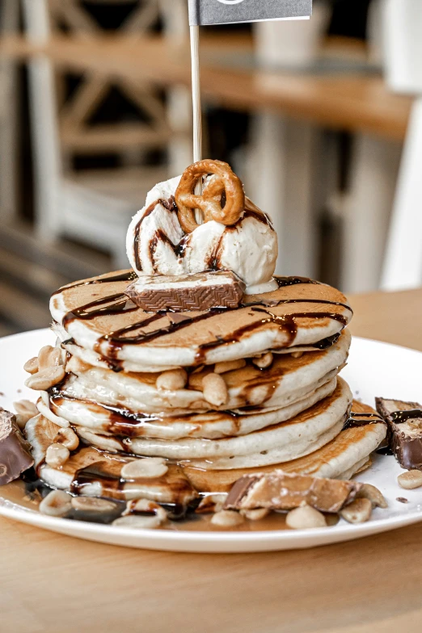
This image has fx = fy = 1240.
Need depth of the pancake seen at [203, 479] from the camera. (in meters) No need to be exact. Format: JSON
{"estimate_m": 0.43}
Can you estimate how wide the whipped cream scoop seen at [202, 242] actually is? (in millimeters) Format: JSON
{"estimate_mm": 57}
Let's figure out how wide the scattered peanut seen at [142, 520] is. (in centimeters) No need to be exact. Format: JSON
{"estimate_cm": 1}
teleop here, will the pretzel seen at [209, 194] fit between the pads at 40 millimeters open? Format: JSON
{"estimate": true}
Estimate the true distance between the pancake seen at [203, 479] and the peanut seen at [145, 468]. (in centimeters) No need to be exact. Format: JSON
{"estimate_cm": 2}
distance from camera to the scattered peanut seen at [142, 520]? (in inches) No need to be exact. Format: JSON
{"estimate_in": 16}
